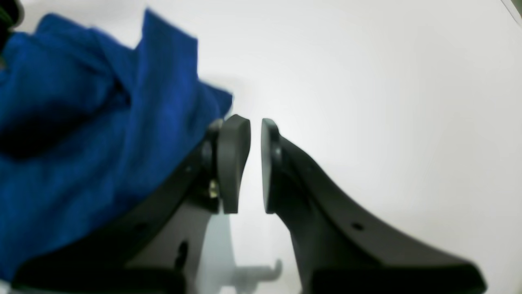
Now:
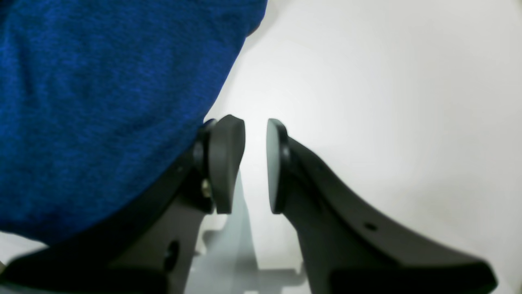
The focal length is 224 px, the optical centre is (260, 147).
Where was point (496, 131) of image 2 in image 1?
[463, 223]
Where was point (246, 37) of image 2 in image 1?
hidden
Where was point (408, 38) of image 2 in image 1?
[388, 131]
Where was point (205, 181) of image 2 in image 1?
on the gripper
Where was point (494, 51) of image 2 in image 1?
[467, 147]
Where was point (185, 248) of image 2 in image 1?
on the gripper
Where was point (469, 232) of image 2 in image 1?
out of view
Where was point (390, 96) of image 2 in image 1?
[366, 185]
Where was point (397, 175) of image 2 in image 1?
hidden
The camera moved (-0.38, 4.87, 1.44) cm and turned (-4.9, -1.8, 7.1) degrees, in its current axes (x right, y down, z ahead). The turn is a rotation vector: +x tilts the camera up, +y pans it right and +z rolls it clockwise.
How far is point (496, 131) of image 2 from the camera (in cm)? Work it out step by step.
Match in image 1: (463, 223)
Lens distortion: small
Without the rotation = (463, 223) rotated by (4.9, 1.8, -7.1) degrees = (479, 178)
Parallax in y = 178 − 131 = 47 px
Pixels from centre = 178 − 147 = 31 px
Depth = (focal length × move down − pixels from centre × move ahead) ÷ parallax = (224 × 4.87 − 31 × 1.44) ÷ 47 = (1090.88 − 44.64) ÷ 47 = 1046.24 ÷ 47 = 22.3 cm
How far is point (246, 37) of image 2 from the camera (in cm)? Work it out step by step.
Match in image 1: hidden, so can't triangulate
Depth by eye ≈ 16.6 cm
